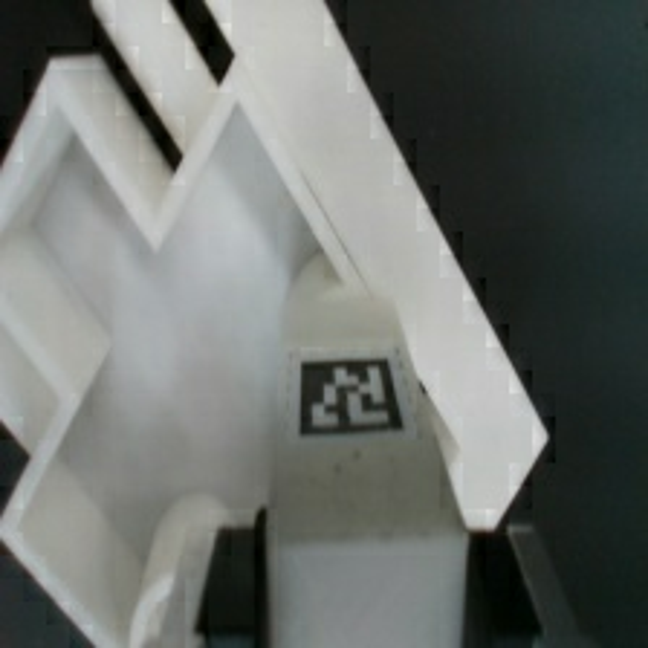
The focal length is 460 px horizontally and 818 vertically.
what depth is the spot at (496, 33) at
approx. 14.6cm
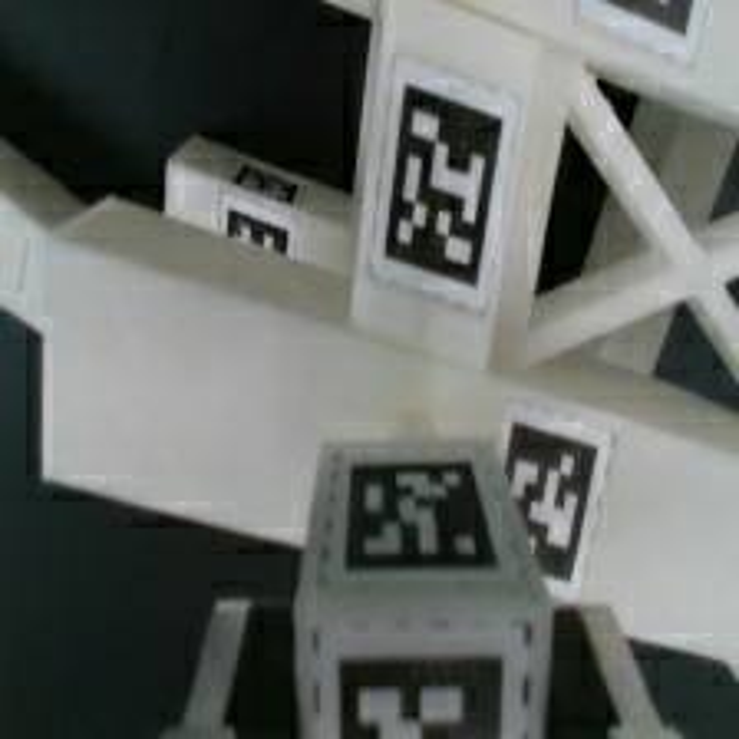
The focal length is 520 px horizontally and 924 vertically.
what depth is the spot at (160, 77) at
approx. 19.1cm
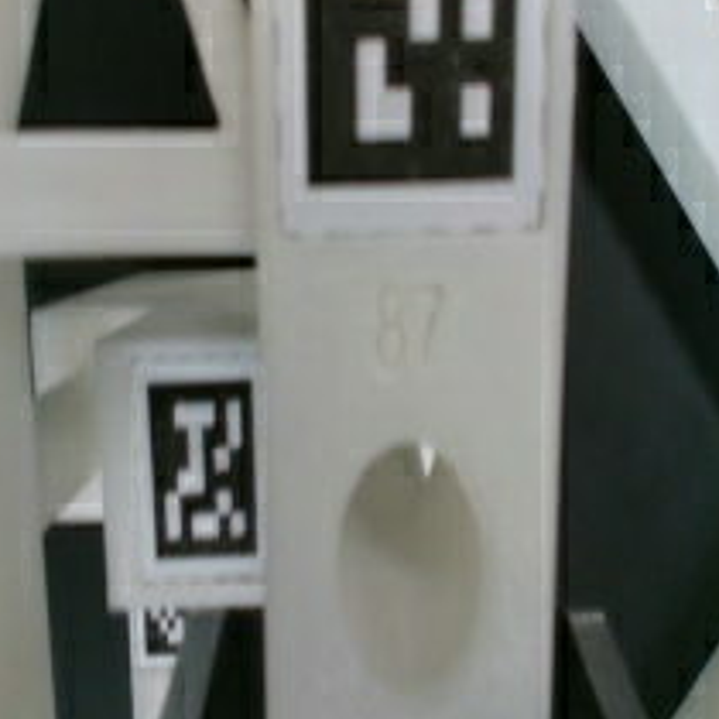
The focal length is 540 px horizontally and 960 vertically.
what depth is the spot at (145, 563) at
approx. 10.6cm
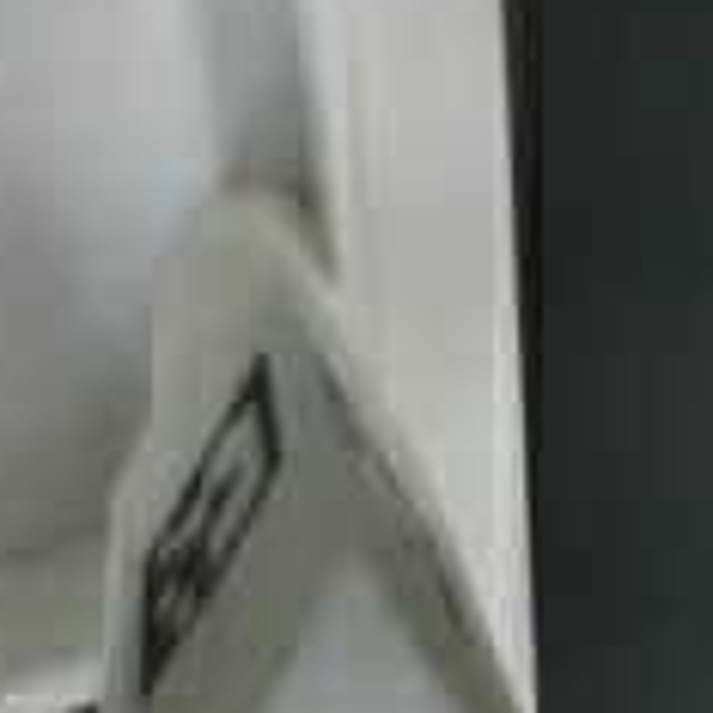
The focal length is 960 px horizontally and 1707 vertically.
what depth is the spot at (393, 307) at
approx. 13.5cm
